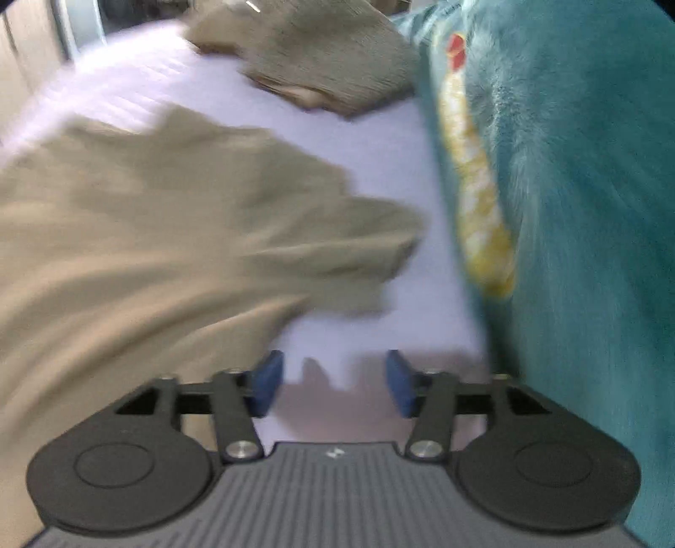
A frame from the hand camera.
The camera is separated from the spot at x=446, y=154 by 25.6 cm.
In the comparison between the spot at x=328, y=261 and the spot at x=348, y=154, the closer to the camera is the spot at x=328, y=261.
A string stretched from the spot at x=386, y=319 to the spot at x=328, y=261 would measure 6.2 cm.
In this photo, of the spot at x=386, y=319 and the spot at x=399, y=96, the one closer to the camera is the spot at x=386, y=319.
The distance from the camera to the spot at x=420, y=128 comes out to 34.7 cm.
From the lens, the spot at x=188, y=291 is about 21.8 cm away.
